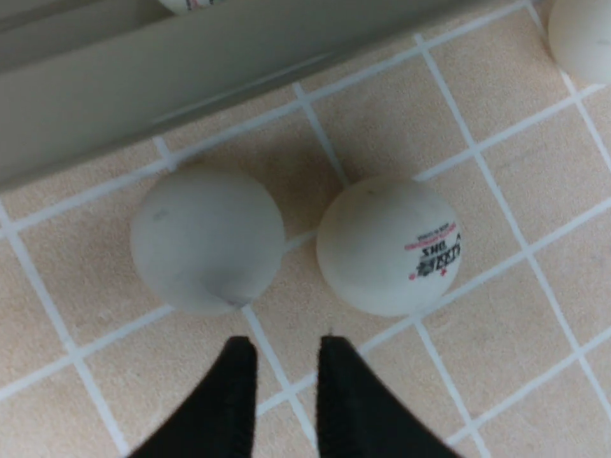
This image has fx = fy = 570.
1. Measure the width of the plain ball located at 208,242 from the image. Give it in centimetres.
3.8
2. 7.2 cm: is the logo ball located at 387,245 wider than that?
No
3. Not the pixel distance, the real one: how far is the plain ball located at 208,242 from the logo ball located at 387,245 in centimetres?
4.5
